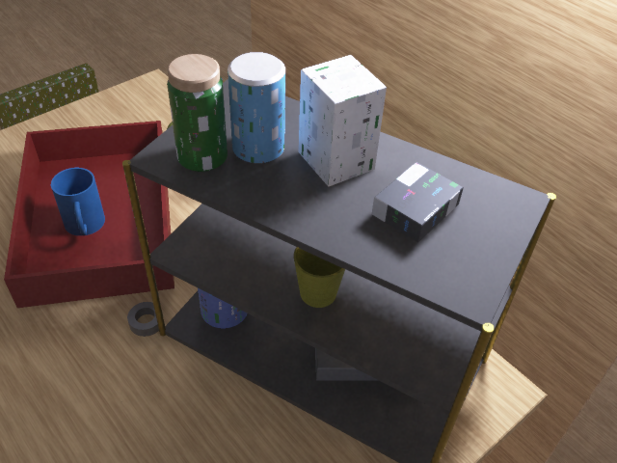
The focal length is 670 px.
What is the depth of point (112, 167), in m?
1.357
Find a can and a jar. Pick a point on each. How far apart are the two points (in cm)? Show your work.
Can: pixel (256, 107), depth ≈ 76.2 cm
Jar: pixel (198, 112), depth ≈ 74.4 cm
Gap across the image ≈ 6.5 cm
Depth gap = 76.2 − 74.4 = 1.8 cm
Distance = √(gap across the image² + depth gap²) = √(6.5² + 1.8²) = 6.7 cm
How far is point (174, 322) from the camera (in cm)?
109.0
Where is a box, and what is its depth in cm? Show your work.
Pixel: (416, 201)
Edge pixels: (390, 184), (444, 217)
Size in the image = √((444 − 390)² + (217 − 184)²) = 63 px
True size ≈ 7.2 cm
Depth = focal length × true size ÷ size in the image = 670 × 7.2 ÷ 63 = 76.6 cm
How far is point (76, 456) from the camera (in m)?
0.940
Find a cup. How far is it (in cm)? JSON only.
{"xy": [314, 285], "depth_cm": 85.4}
